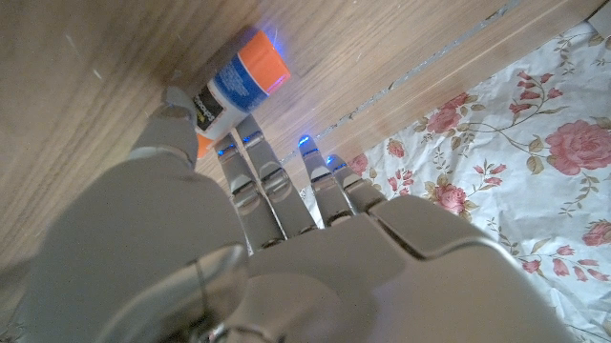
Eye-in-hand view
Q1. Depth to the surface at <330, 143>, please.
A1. 36.5 centimetres

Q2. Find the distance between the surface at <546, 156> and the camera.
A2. 37.0 centimetres

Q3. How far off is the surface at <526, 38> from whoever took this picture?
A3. 33.4 centimetres

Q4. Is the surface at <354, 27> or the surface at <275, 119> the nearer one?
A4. the surface at <354, 27>

